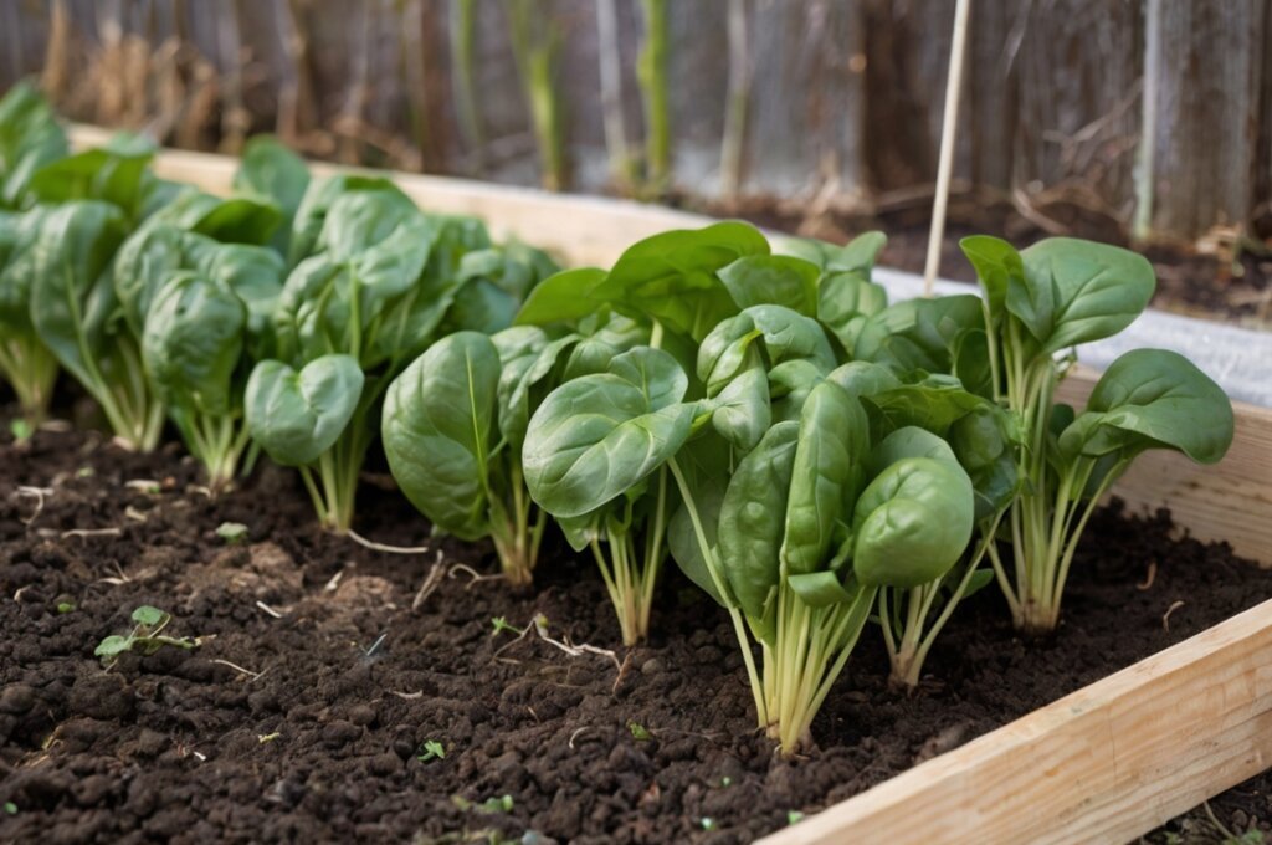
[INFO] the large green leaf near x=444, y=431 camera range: 1074 mm.
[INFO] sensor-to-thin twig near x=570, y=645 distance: 1062 mm.
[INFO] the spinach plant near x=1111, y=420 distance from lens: 983 mm.
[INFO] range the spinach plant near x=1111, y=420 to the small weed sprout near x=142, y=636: 495 mm.
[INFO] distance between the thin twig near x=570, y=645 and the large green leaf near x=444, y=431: 128 mm.
